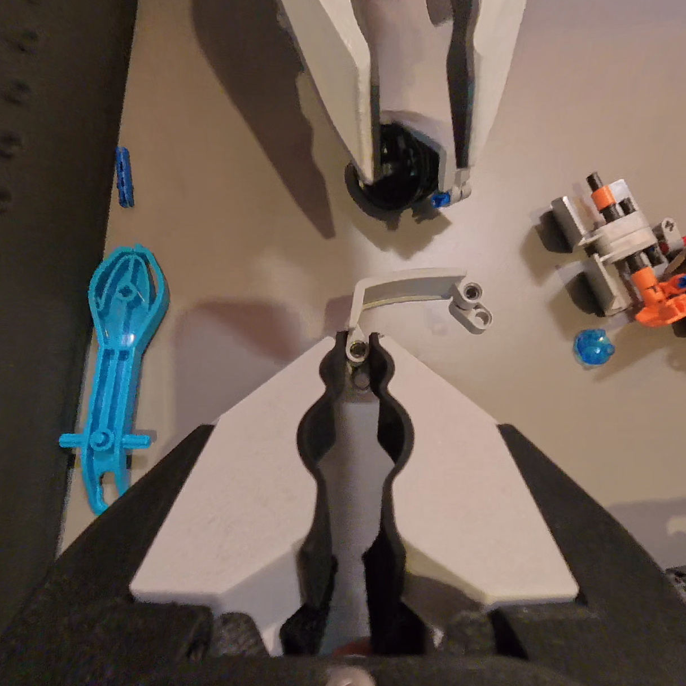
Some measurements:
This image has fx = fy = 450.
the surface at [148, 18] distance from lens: 8.5 inches
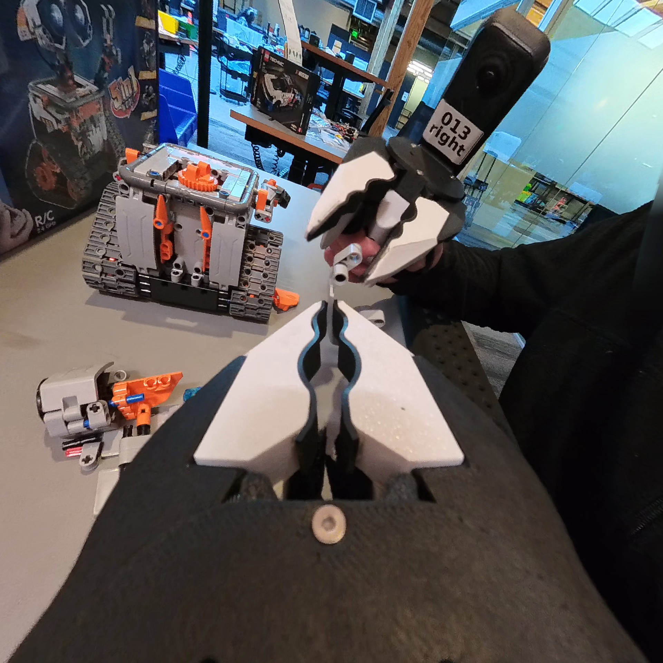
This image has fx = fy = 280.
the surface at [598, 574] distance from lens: 8.6 inches
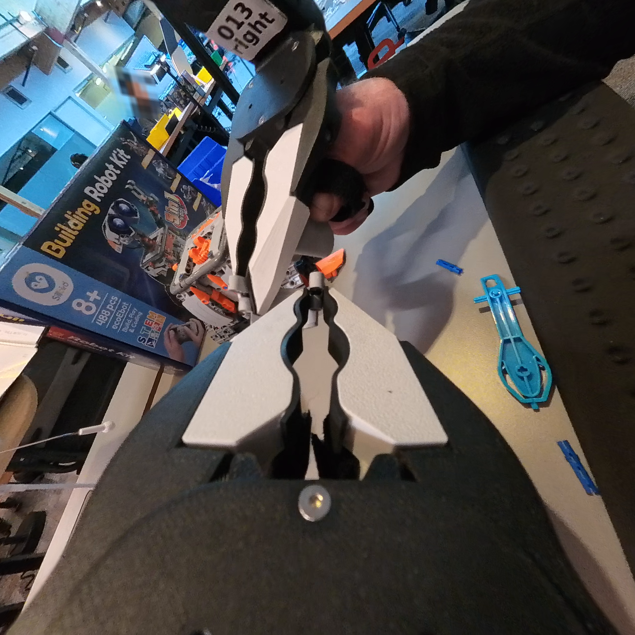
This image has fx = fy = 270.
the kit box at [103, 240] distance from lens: 13.2 inches
